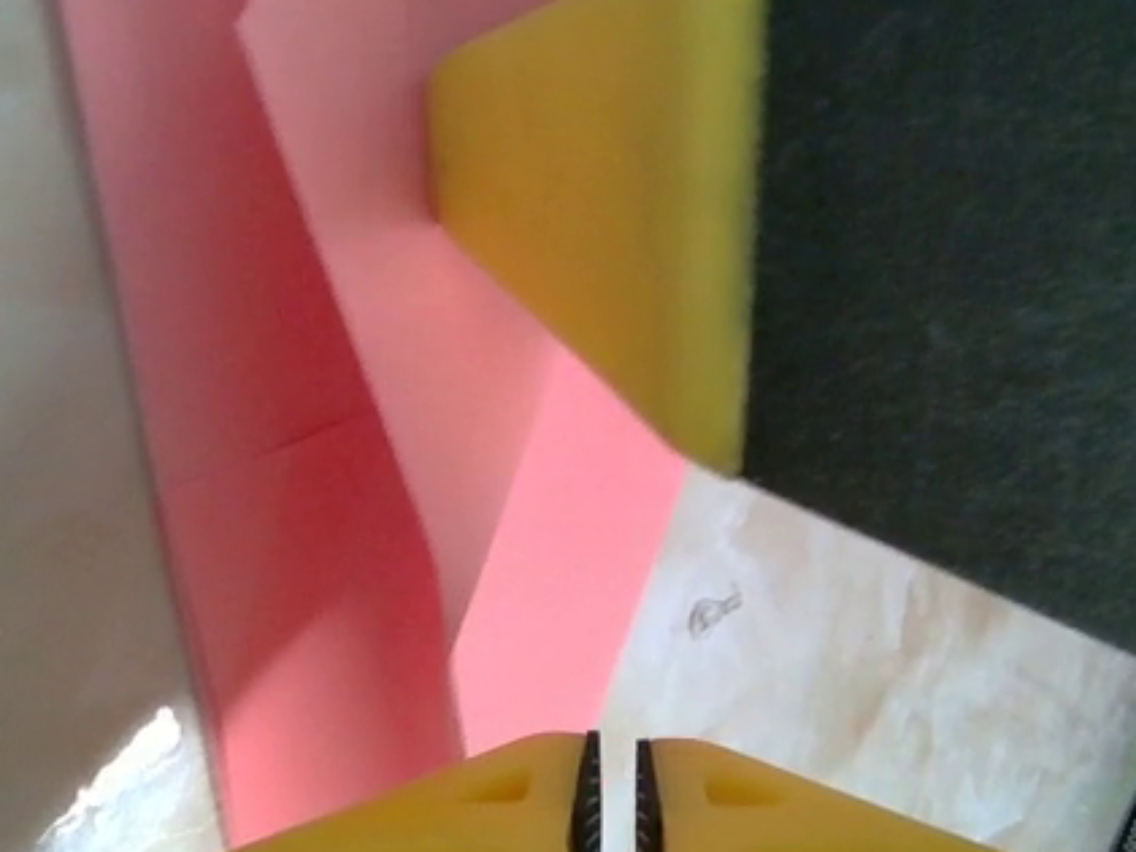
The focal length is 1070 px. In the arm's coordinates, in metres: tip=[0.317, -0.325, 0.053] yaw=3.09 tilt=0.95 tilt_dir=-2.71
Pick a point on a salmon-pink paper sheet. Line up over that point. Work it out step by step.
Salmon-pink paper sheet: pixel (417, 509)
Where the gripper would land: (358, 694)
Gap right in the image ≈ 0.008 m
Gap up in the image ≈ 0.019 m
Image right, in the arm's axes = (cos(yaw), sin(yaw)) = (cos(3.09), sin(3.09)) = (-0.999, 0.052)
Image up, in the arm's axes = (-sin(yaw), cos(yaw)) = (-0.052, -0.999)
Move = gap right * image right + gap up * image up = 0.008 * (-0.999, 0.052) + 0.019 * (-0.052, -0.999) = (-0.009, -0.019) m
Target = tip + move = (0.317, -0.325) + (-0.009, -0.019) = (0.308, -0.344) m
Length of the move = sqrt((-0.009)^2 + (-0.019)^2) = 0.021 m
Lined up before the move (within 0.02 m)? 0.021 >= 0.02, so no
